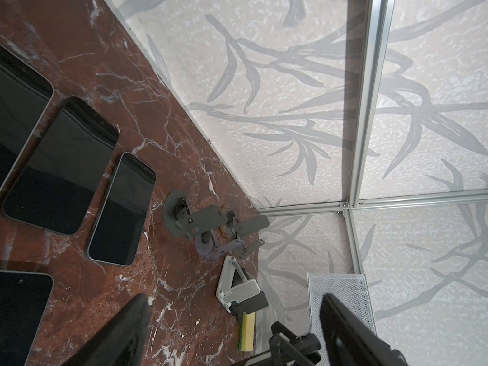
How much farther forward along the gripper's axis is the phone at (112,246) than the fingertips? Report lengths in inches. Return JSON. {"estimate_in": 6.3}
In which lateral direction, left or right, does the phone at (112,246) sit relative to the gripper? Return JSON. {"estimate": "left"}
